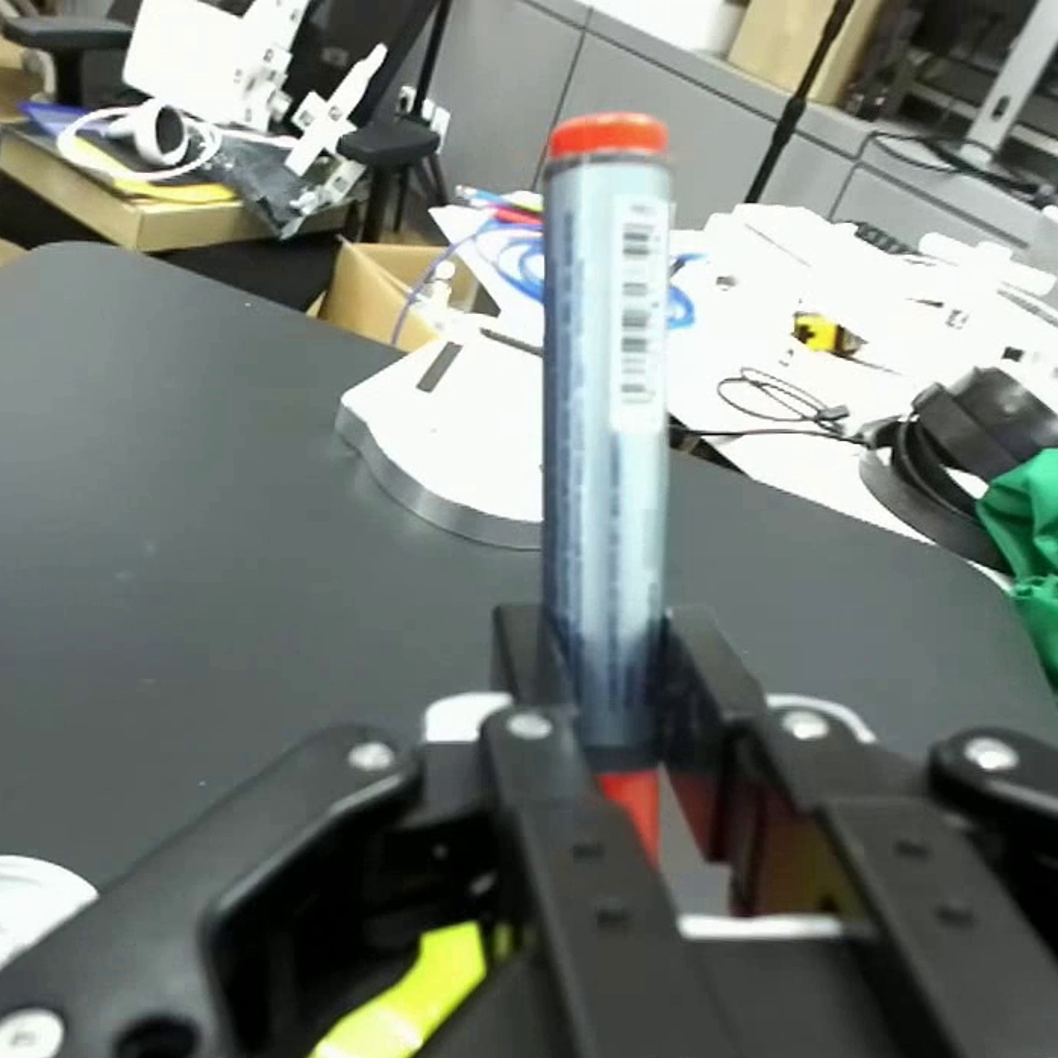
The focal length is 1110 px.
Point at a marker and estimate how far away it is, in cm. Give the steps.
Pixel: (605, 438)
Endpoints: (543, 482), (667, 483)
Size in pixels = √((667 − 543)² + (483 − 482)²) = 124 px
Physical size ≈ 1.8 cm
Depth = focal length × physical size / size in pixels = 1110 × 1.8 / 124 = 16.1 cm
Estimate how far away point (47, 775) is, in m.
0.397
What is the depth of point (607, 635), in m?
0.163
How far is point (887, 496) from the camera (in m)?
0.851
